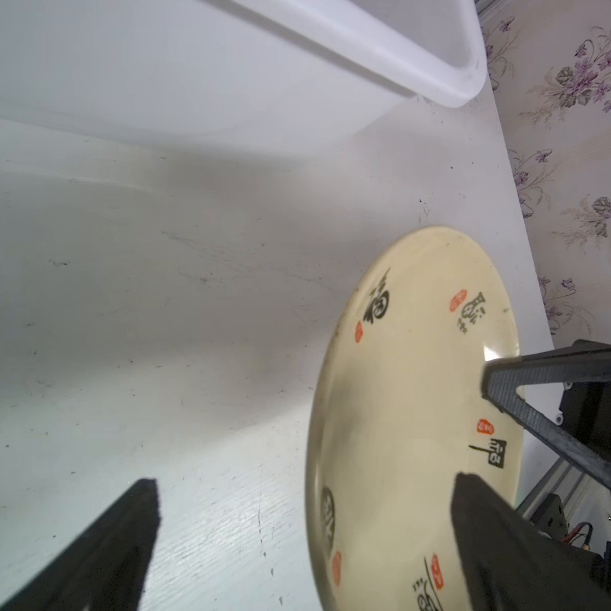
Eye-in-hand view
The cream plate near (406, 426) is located 7.0 cm from the end effector's fingertips.
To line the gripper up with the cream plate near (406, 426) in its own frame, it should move 4.2 cm to the right and 2.7 cm down.
